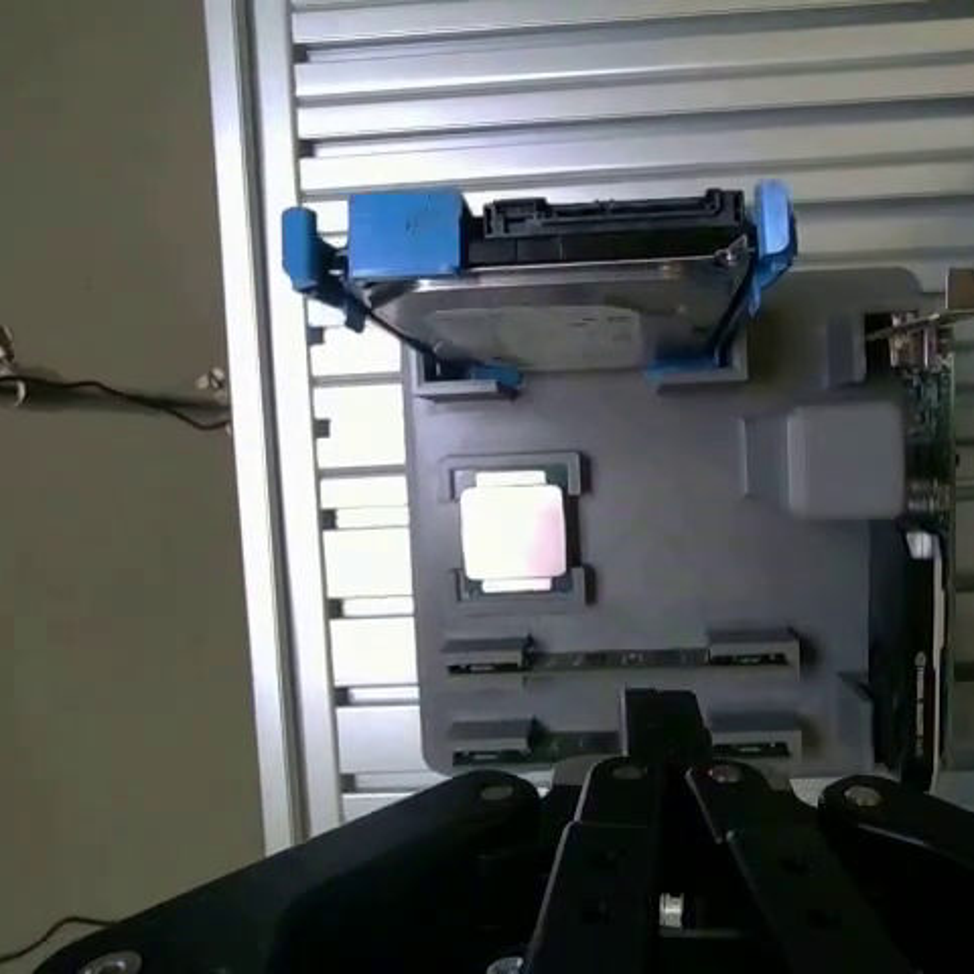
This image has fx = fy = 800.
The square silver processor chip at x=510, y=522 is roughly 0.042 m across.
